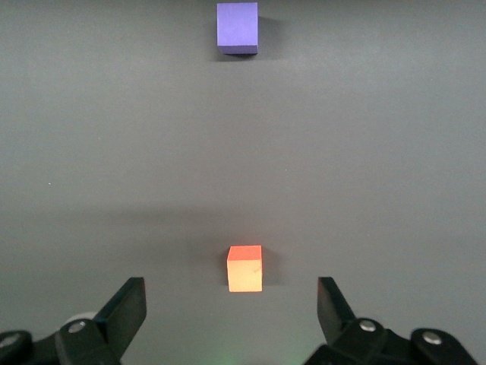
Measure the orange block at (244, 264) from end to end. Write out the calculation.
Physical size ≈ 8.4 cm
Edges: (244, 245), (244, 291)
Size in the image = 291 - 245 = 46 px
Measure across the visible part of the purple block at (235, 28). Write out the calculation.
Physical size ≈ 6.2 cm
Edges: (217, 28), (257, 28)
Size in the image = 257 - 217 = 40 px
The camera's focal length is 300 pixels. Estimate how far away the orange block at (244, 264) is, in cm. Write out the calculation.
Distance = focal length * physical size / size in the image = 300 * 8.4 / 46 = 54.8 cm
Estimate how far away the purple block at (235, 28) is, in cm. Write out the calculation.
Distance = focal length * physical size / size in the image = 300 * 6.2 / 40 = 46.5 cm
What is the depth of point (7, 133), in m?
0.563
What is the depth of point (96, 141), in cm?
55.5
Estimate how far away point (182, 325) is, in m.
0.629
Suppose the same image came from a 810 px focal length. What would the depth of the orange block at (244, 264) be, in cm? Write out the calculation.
Distance = focal length * physical size / size in the image = 810 * 8.4 / 46 = 147.9 cm
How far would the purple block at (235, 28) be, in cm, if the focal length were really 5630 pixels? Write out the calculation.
Distance = focal length * physical size / size in the image = 5630 * 6.2 / 40 = 872.6 cm
